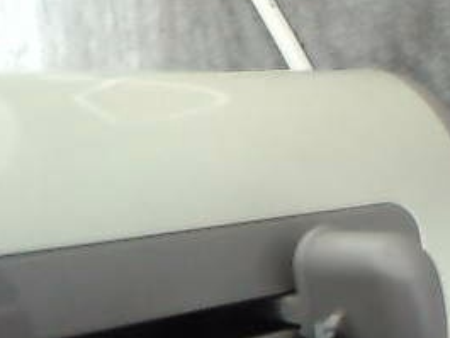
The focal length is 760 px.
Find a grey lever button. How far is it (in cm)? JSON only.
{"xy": [365, 296], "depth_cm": 14.0}
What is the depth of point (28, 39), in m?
0.550
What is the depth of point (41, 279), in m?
0.121
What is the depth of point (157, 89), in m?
0.157
